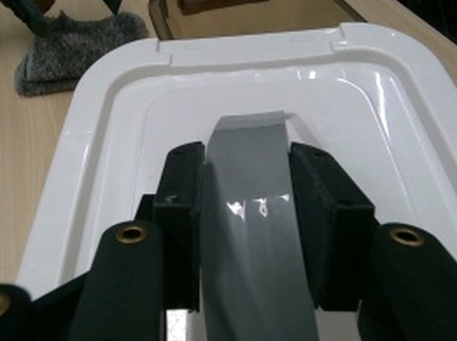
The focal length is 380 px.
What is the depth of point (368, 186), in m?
0.125
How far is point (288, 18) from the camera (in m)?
0.395
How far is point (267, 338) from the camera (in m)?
0.072
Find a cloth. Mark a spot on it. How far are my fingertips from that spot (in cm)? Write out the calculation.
Where the fingertips would meet: pixel (238, 167), depth: about 11.2 cm
Cloth: pixel (77, 42), depth: about 43.3 cm
Forward = object depth - fingertip depth = 43.3 - 11.2 = 32.1 cm
Right of the fingertips: about -15.7 cm
Down from the fingertips: about -12.4 cm
Total distance = sqrt(forward^2 + right^2 + down^2) = sqrt(32.1^2 + (-15.7)^2 + (-12.4)^2) = 37.8 cm
